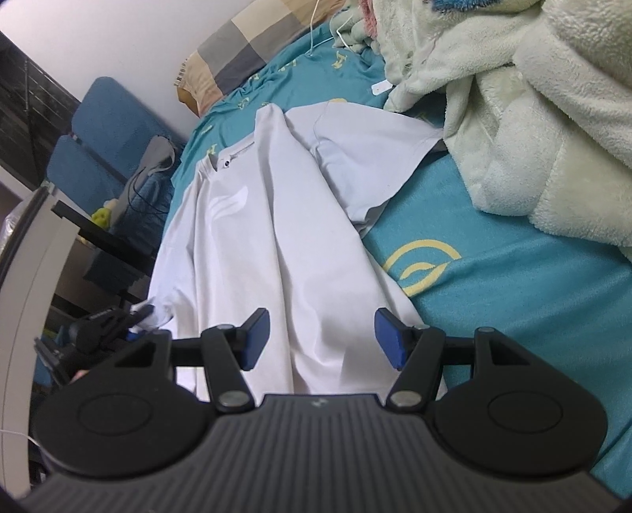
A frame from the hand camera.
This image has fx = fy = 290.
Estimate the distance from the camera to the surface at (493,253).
approximately 0.181 m
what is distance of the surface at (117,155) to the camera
approximately 1.170 m
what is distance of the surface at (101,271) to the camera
approximately 1.132 m
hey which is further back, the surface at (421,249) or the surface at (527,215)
the surface at (421,249)
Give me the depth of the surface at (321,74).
approximately 0.536 m
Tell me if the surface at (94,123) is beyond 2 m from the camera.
no
